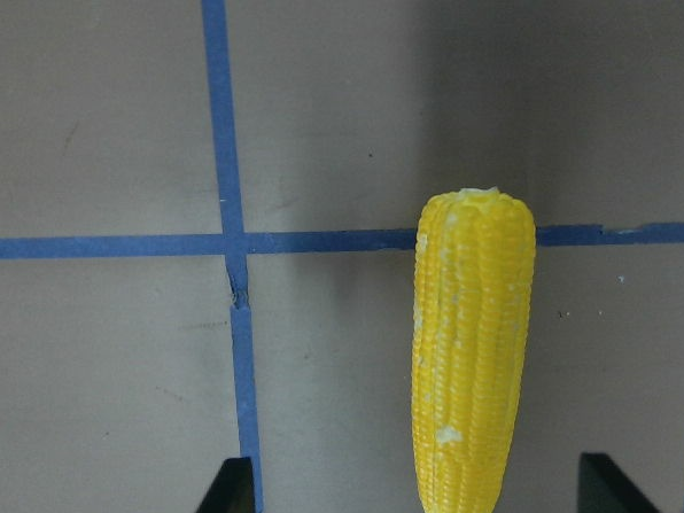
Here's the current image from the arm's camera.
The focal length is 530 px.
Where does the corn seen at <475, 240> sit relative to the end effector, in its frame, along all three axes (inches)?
0.9 inches to the right, 2.7 inches up and 1.0 inches forward
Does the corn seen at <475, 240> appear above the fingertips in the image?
yes
